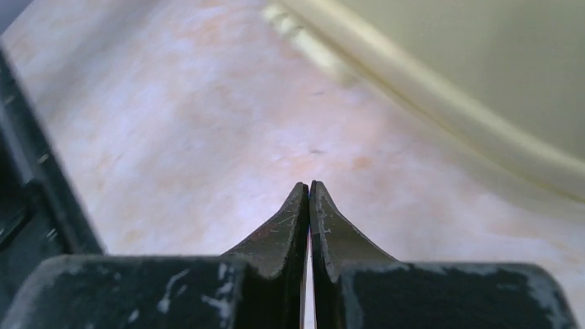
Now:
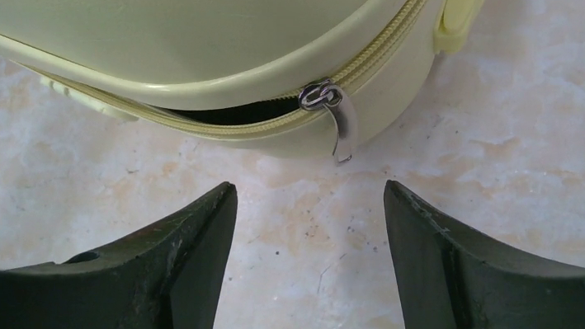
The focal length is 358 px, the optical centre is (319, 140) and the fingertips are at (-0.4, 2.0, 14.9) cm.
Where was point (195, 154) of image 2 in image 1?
[399, 159]
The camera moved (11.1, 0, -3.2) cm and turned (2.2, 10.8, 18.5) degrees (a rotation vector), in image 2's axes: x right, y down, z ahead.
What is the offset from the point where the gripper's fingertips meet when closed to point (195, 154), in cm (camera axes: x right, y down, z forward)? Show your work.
In image 1: (399, 159)
Lens distortion: small
Without the rotation = (399, 159) rotated by (-2.2, -10.8, -18.5) degrees = (335, 157)
Shift in x = 335 - 195 = 140 px
Pixels from centre = 335 - 319 = 16 px
Depth = (focal length * move right - pixels from centre * move ahead) / shift = (358 * 11.1 - 16 * (-3.2)) / 140 = (3973.8 - (-51.2)) / 140 = 4025 / 140 = 28.8 cm
Right of the camera = (x - centre x) * depth / focal length = (195 - 319) * 28.8 / 358 = -10.0 cm
Down from the camera = (y - centre y) * depth / focal length = (154 - 140) * 28.8 / 358 = 1.1 cm
Offset = (right, down, depth) - fingertips = (-10.0, 1.1, 28.8) - (-0.4, 2.0, 14.9) = (-9.6, -0.9, 13.9) cm
Between the fingers? no
